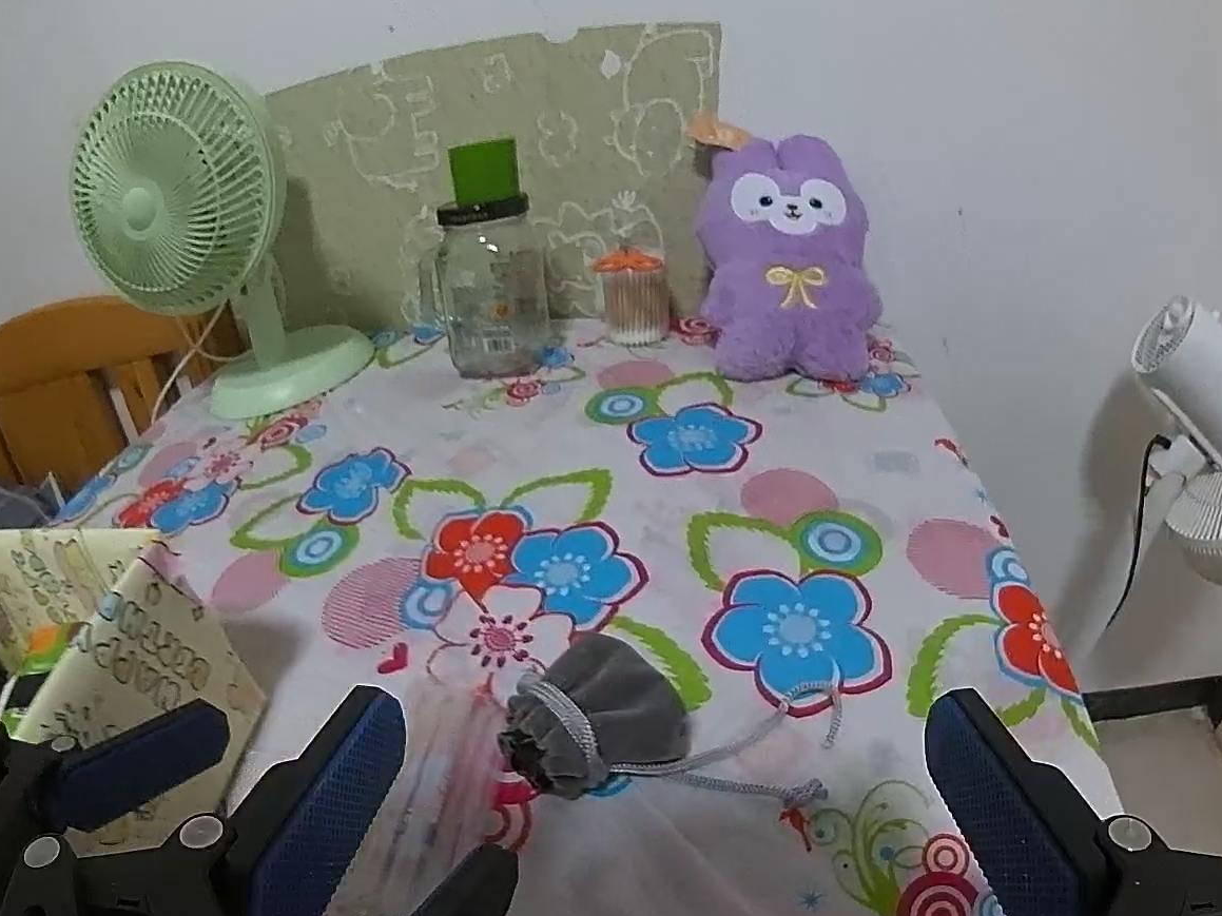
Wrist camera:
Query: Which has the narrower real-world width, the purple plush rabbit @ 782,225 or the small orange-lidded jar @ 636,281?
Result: The small orange-lidded jar.
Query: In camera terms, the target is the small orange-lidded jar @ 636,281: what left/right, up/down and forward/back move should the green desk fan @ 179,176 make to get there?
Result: Right 32.1cm, then down 5.2cm, then forward 18.4cm.
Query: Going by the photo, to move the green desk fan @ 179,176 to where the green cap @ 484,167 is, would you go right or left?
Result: Right.
